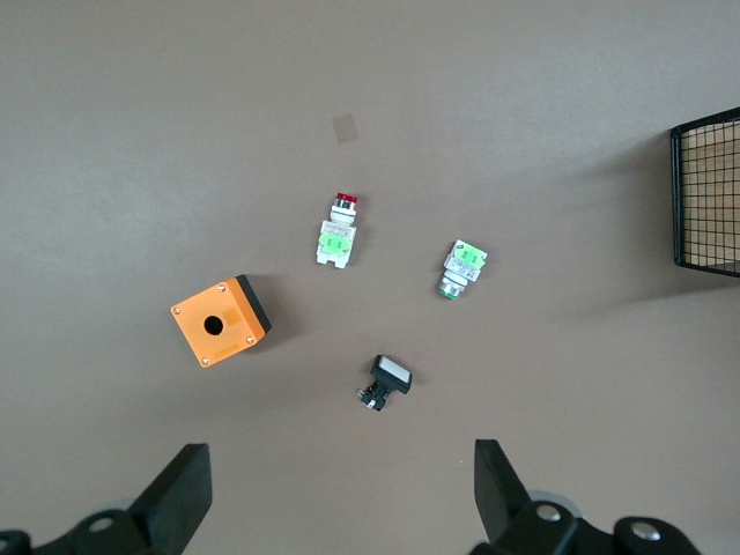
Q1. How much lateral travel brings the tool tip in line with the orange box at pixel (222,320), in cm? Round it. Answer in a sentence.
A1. I need to move sideways to line up with the orange box at pixel (222,320), and the move is 15 cm to the left.

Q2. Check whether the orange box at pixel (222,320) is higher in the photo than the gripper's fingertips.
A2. Yes.

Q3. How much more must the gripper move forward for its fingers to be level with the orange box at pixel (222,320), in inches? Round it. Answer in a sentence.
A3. Moving straight along its axis, the tool tip reaches the level of the orange box at pixel (222,320) after 13 in.

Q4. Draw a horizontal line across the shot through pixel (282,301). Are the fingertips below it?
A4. Yes.

